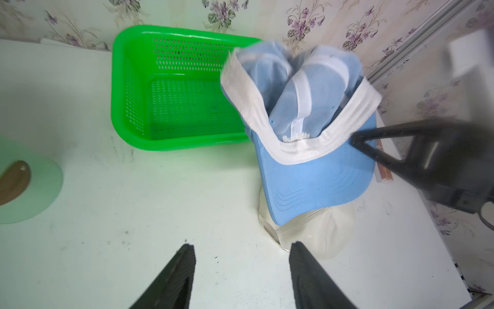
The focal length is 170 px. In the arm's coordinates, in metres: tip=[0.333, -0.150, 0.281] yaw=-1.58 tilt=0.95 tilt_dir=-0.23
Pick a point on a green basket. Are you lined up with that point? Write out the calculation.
Green basket: at (172, 110)
Spot straight below the gripper: (202, 243)
Offset right in the image ≈ -0.095 m
Offset up in the image ≈ 0.267 m
Image right, in the arm's axes = (cos(yaw), sin(yaw)) = (cos(-1.58), sin(-1.58)) = (-0.009, -1.000)
Image up, in the arm's axes = (-sin(yaw), cos(yaw)) = (1.000, -0.009)
Move = offset right × image right + offset up × image up = -0.095 × (-0.009, -1.000) + 0.267 × (1.000, -0.009) = (0.268, 0.093) m
New position = tip + move = (0.333, -0.150) + (0.268, 0.093) = (0.601, -0.057) m
Length of the move = √(0.268² + 0.093²) = 0.284 m
Lined up (within 0.02 m)? 0.284 ≥ 0.02, so no
